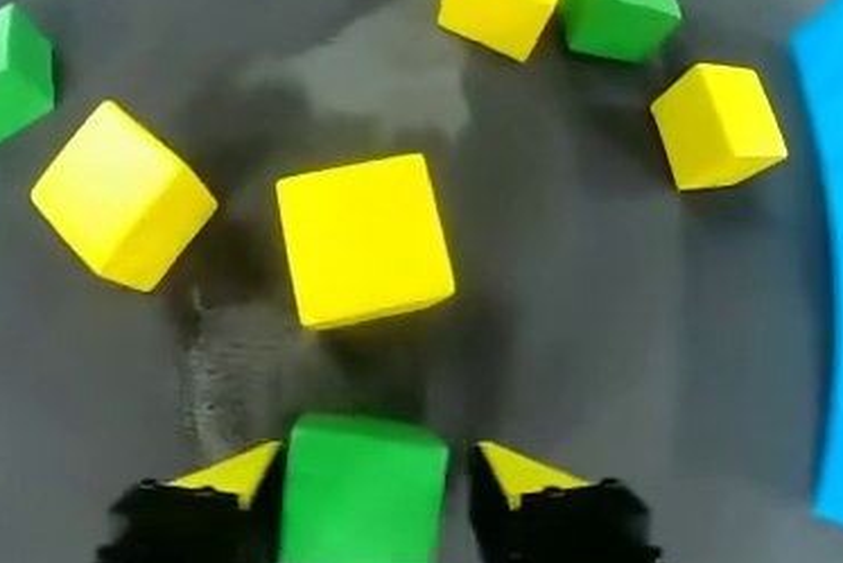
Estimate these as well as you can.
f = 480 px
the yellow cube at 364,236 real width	29 mm
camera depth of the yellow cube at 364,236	87 mm
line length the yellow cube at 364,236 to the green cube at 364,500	51 mm
